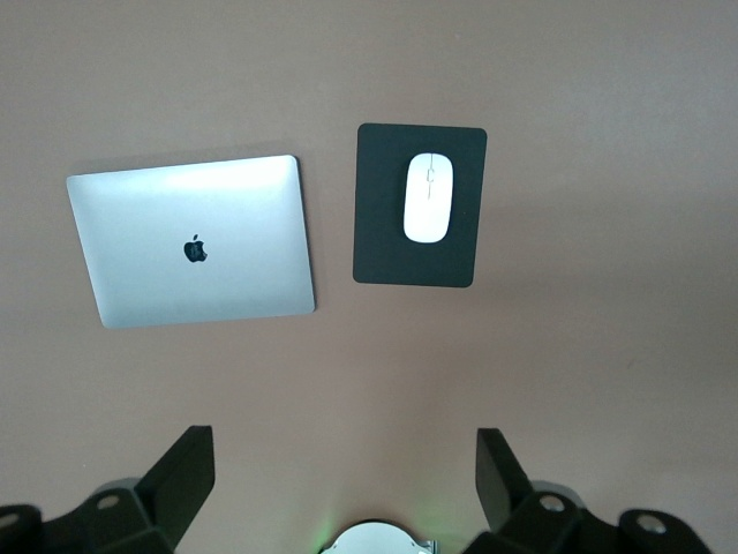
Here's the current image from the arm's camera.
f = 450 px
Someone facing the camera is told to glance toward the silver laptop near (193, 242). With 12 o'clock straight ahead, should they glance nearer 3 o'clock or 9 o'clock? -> 3 o'clock
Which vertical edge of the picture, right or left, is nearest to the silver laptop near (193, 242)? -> left
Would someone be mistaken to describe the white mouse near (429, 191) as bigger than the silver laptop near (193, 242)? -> yes
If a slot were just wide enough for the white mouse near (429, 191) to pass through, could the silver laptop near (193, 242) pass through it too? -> no
